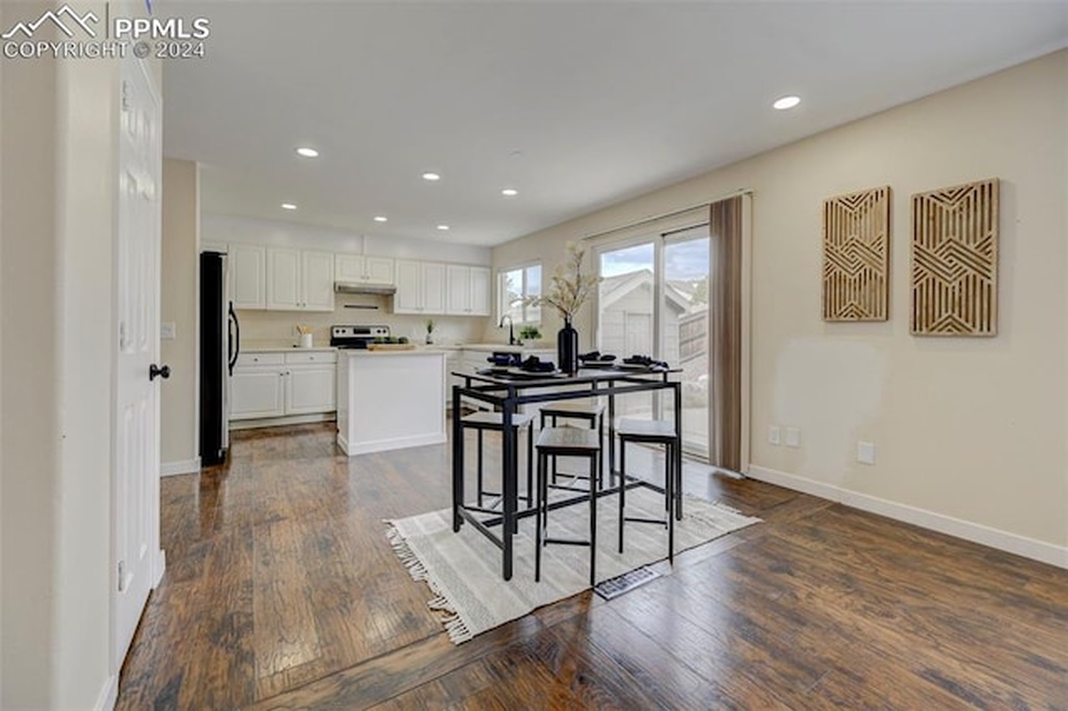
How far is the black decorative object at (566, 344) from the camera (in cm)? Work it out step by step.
Edges: (567, 320), (567, 375)
Physical size ≈ 32.9 cm
Size in pixels = 375 - 320 = 55 px
Focal length ≈ 450 px
Depth = focal length · physical size / size in pixels = 450 · 32.9 / 55 = 269.2 cm
